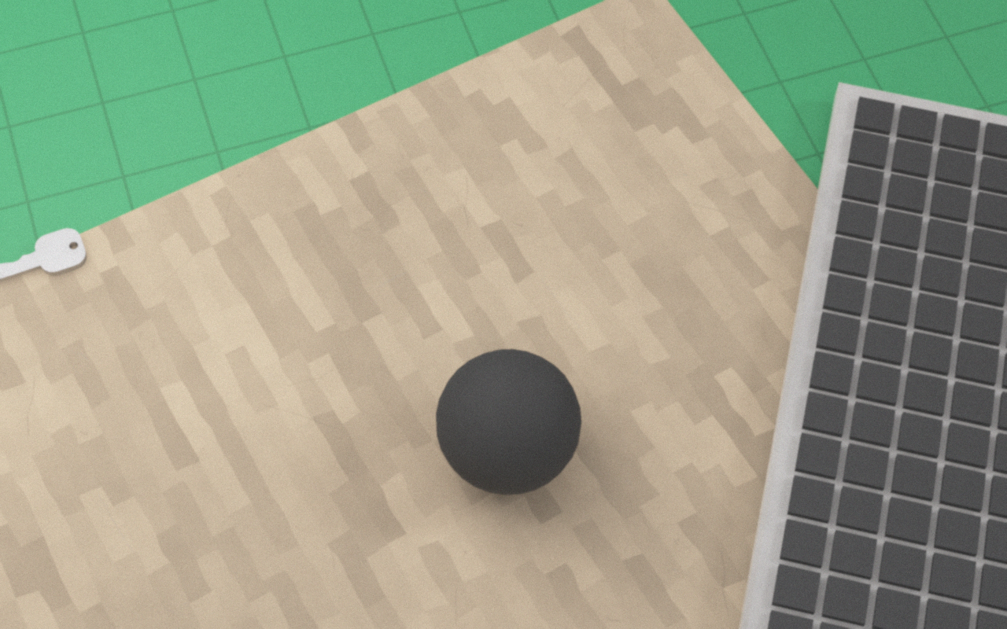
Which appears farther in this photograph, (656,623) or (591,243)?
(591,243)

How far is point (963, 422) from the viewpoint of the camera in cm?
68.5

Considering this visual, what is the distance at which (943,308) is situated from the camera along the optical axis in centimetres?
70.7

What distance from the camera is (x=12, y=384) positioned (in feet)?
2.298

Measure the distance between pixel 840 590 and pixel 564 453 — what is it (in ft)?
0.381

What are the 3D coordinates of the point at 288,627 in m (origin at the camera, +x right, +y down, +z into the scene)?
(-0.082, 0.119, 0.652)

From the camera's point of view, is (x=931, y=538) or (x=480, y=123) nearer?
(x=931, y=538)

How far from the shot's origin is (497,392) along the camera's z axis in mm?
640

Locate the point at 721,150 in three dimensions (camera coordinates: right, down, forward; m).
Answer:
(0.097, -0.073, 0.766)

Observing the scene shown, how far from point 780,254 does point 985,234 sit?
86mm

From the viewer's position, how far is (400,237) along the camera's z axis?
2.426 feet

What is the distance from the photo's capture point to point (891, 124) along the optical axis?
753mm

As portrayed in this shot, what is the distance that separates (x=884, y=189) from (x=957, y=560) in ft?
0.566

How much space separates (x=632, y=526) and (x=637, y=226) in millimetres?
141

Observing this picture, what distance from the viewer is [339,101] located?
77.7 centimetres

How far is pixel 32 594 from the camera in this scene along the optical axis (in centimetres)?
65.6

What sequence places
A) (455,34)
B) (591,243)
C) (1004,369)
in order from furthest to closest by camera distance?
(455,34) → (591,243) → (1004,369)

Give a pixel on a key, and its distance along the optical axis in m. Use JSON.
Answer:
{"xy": [49, 255], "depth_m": 0.727}
